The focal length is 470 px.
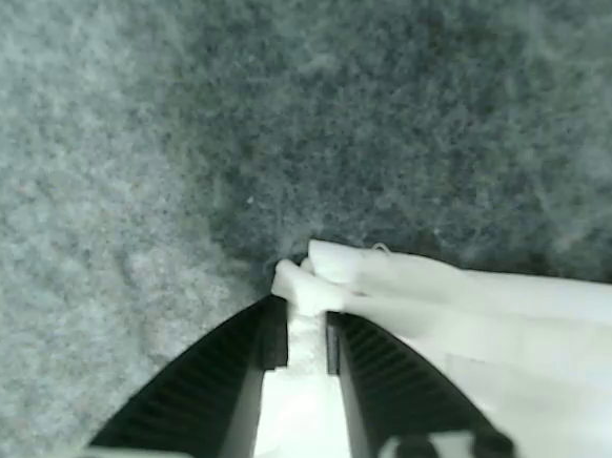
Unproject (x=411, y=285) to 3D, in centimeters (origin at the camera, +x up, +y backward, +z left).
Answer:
(-1.6, -13.1, -2.9)

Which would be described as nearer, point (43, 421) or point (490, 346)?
point (490, 346)

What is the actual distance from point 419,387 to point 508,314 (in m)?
0.049

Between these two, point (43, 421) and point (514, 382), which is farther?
point (43, 421)

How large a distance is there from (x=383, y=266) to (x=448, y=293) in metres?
0.020

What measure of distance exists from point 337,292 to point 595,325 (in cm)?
7.1

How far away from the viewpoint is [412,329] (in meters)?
0.133

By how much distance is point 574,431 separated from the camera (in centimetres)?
14.0

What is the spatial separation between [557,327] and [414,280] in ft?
0.137

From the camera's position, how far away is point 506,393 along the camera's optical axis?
139 mm

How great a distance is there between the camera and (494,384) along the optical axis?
13.9cm

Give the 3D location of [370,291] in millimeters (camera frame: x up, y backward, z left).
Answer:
(-17, -131, -18)

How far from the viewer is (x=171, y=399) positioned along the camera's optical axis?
9.3 cm

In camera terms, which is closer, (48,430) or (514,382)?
(514,382)

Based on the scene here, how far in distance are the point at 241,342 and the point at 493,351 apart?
7.3cm

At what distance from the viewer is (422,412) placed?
0.295ft

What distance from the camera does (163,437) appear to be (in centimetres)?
8.4

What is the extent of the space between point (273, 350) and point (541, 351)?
0.075m

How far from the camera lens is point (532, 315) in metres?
0.131

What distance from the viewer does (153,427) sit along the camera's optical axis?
0.087 m

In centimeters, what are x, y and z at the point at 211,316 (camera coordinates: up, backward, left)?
(-2.9, -15.6, 3.1)
